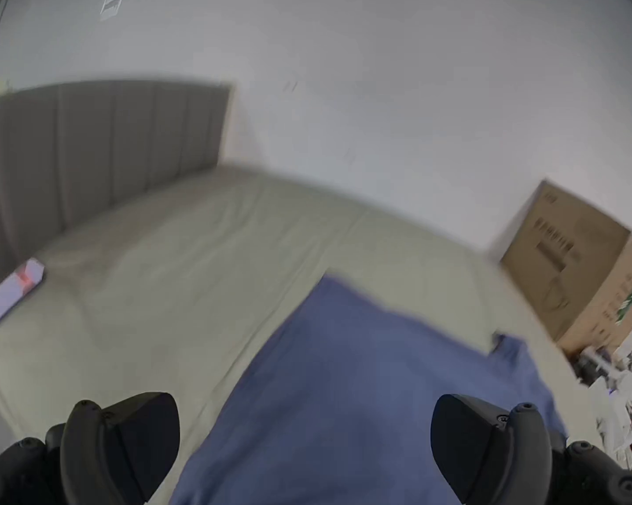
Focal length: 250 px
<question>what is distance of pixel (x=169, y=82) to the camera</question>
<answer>approx. 603 millimeters</answer>
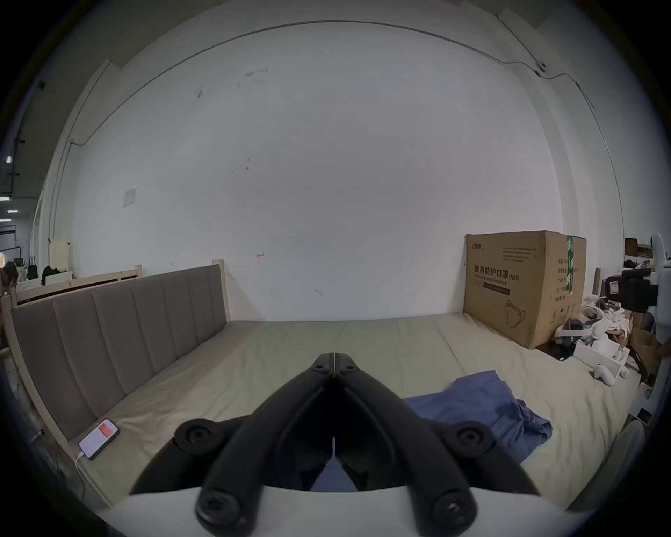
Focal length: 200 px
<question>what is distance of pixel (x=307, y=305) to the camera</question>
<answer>approx. 1132 millimeters</answer>
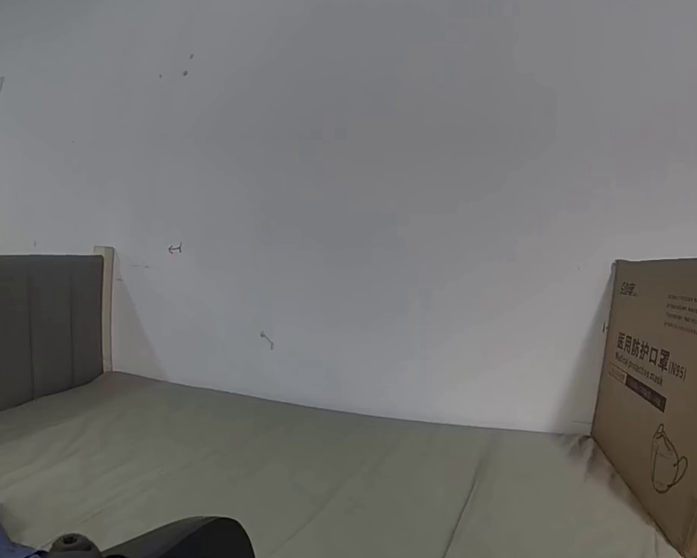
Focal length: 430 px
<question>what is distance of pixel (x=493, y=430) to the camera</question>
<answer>approx. 1056 millimeters</answer>
